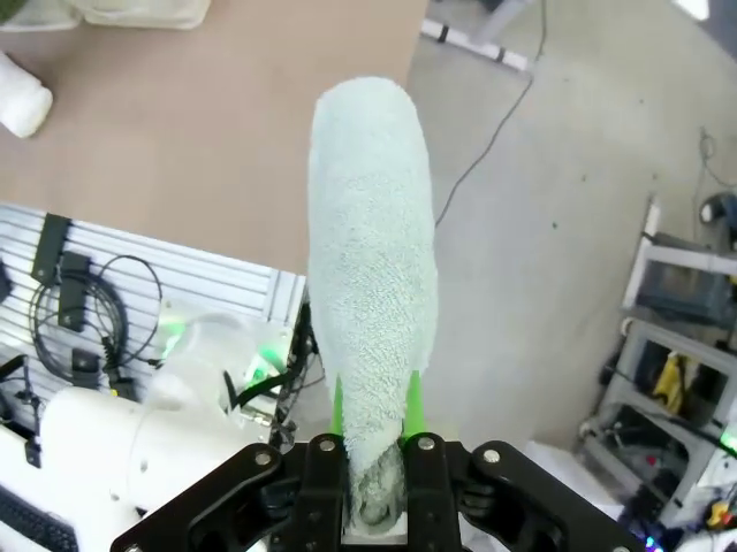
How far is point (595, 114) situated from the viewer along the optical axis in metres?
1.469

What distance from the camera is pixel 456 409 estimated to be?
1621 millimetres

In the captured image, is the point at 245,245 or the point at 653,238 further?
the point at 653,238

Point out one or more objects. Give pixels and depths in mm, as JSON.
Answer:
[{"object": "worktop", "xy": [232, 115], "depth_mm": 510}, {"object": "light green towel", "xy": [369, 230], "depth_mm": 156}]

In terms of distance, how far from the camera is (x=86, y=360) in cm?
67.4

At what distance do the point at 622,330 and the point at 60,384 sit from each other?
2026 mm

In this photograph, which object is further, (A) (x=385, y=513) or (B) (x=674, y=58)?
(B) (x=674, y=58)

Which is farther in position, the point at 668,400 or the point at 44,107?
the point at 668,400

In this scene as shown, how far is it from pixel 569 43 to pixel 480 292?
3.721ft

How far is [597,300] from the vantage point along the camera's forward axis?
5.276 ft

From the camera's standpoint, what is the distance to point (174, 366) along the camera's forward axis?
491 millimetres

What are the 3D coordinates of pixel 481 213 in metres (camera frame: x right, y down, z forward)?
(0.416, -0.267, 1.493)

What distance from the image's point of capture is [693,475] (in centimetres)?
100.6

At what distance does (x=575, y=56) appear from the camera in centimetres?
141.9

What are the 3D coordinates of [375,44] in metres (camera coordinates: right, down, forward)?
(0.009, -0.332, 0.510)

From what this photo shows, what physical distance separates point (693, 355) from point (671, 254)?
43.0 cm

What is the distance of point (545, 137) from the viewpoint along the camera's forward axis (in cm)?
146.7

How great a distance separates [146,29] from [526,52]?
144.1 cm
